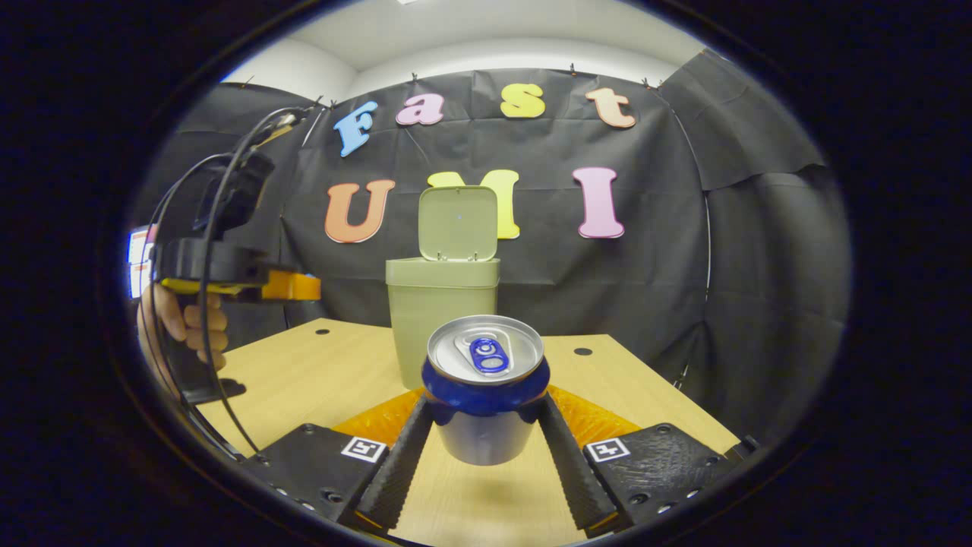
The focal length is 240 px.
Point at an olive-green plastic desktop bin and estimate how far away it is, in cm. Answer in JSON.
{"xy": [443, 282], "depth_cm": 38.6}
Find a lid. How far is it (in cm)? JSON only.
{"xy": [457, 207], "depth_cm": 54.9}
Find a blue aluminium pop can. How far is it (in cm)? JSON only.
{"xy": [484, 369], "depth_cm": 9.7}
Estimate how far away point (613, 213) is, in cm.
73.6
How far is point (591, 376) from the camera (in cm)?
48.8
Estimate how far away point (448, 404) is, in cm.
9.3
